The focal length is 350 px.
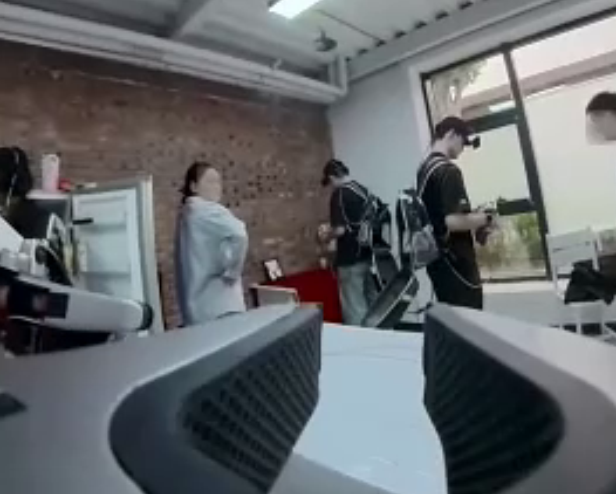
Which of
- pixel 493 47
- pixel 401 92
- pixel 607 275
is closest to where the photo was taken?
pixel 607 275

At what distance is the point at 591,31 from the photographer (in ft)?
6.603

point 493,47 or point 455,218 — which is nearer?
point 455,218

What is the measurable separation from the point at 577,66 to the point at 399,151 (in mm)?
1913

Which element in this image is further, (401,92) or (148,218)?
(401,92)

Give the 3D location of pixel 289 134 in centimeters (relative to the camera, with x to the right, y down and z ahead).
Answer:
(-21.9, -114.5, 357.4)

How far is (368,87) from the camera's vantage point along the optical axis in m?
3.524

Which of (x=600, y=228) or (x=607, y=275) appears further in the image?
(x=600, y=228)

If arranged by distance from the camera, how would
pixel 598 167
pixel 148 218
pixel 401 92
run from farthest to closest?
1. pixel 401 92
2. pixel 598 167
3. pixel 148 218

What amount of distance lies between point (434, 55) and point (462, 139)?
5.334ft

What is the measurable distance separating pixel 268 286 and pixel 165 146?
4.624ft

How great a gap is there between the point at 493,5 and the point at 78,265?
3.476 meters

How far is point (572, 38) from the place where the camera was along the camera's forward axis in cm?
214.9

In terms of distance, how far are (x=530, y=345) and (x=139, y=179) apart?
1833 millimetres

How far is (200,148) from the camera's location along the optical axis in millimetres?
2947

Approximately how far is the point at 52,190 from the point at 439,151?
7.159 feet

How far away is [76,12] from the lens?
7.125 feet

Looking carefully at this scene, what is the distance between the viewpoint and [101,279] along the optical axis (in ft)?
5.658

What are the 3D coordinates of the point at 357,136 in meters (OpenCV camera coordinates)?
(0.525, -1.198, 3.748)

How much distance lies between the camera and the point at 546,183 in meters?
2.624

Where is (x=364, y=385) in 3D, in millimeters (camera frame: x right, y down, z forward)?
(59, 160, 412)

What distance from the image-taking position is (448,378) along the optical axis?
0.084 meters

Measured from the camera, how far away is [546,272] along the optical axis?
274.7cm
